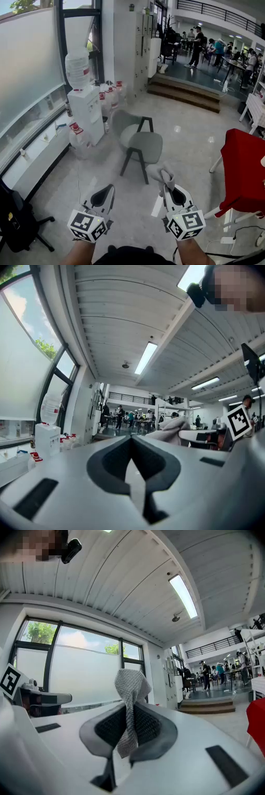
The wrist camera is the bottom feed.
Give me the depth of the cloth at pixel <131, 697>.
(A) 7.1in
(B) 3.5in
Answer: B
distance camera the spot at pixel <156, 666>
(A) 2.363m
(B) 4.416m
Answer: A
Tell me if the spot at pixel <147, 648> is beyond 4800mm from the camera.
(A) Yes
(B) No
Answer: B
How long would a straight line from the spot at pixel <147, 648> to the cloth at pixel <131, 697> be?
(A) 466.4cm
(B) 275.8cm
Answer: B
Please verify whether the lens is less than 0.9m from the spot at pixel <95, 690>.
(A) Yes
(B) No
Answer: B
